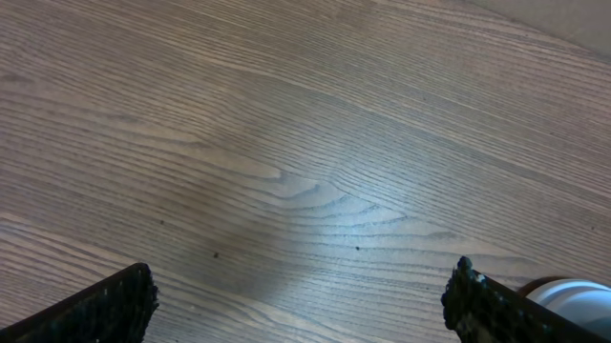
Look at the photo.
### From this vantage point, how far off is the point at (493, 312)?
7.7 centimetres from the camera.

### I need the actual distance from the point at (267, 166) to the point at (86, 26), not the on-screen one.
That's roughly 22.8 centimetres.

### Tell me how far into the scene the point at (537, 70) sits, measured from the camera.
Approximately 35.2 centimetres.

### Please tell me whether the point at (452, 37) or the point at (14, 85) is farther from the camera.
The point at (452, 37) is further.

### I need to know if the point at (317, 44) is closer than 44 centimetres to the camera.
Yep.

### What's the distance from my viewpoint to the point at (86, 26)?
It's about 30.4 centimetres away.

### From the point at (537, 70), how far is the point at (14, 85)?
Just about 54.5 centimetres.

